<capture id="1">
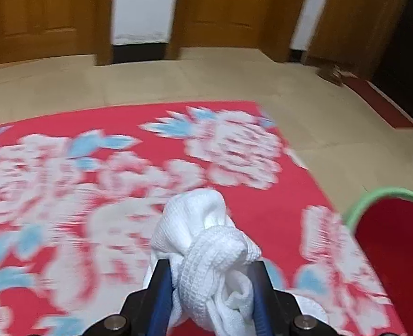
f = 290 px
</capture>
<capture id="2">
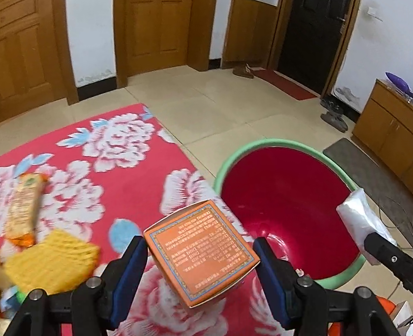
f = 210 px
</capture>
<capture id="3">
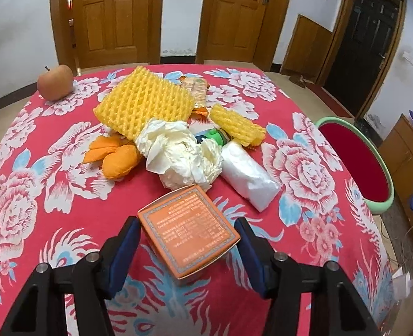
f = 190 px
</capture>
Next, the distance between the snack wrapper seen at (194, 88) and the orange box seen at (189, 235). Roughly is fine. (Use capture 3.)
roughly 221 millimetres
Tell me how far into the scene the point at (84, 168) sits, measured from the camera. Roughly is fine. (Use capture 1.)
Close to 255 millimetres.
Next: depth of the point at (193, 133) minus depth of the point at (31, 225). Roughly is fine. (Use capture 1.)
by 121 millimetres
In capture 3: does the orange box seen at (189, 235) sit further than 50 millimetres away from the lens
yes
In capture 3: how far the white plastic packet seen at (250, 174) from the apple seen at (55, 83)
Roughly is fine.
323 millimetres
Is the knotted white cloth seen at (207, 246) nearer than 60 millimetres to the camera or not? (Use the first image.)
no
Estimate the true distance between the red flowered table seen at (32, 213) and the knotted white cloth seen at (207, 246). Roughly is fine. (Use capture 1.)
Straight line: 179 millimetres.
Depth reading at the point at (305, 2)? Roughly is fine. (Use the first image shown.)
About 1787 millimetres from the camera.
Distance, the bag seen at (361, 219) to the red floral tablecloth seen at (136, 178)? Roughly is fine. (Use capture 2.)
Looks like 244 millimetres.
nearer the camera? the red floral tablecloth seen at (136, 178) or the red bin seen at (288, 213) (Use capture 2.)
The closer one is the red floral tablecloth.
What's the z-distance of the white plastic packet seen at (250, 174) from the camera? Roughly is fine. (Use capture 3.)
The camera is 162 millimetres from the white plastic packet seen at (250, 174).
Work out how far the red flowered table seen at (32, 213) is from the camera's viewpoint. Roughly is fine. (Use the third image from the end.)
Close to 209 millimetres.
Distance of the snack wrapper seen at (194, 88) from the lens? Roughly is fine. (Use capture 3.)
Estimated at 259 millimetres.
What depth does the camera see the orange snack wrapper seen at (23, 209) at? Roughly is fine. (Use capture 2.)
Maybe 166 millimetres.
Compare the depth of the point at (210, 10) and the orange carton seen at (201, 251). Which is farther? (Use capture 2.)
I'd go with the point at (210, 10).
